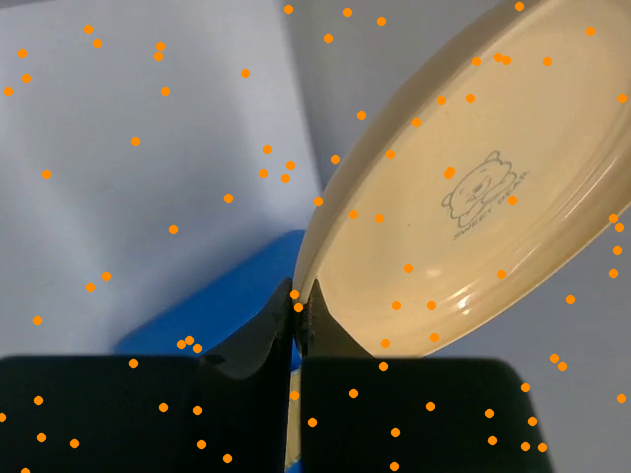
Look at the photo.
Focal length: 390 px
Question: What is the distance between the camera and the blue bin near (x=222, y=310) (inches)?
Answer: roughly 16.7 inches

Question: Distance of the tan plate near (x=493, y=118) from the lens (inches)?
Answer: roughly 5.4 inches

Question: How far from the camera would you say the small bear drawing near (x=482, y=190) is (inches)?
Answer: roughly 6.7 inches

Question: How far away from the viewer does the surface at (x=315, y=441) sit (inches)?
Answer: roughly 1.2 inches

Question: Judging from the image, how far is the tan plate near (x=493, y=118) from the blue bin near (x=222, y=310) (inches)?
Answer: roughly 13.8 inches

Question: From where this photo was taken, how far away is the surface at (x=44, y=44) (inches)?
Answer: roughly 12.7 inches

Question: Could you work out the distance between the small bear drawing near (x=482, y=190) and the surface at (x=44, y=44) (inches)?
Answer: roughly 14.4 inches

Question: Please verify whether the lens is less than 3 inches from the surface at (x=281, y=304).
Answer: no

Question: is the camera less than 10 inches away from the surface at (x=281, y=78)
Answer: no

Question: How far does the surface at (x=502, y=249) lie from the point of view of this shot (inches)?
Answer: roughly 8.5 inches

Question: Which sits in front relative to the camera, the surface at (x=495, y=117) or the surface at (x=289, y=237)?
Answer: the surface at (x=495, y=117)

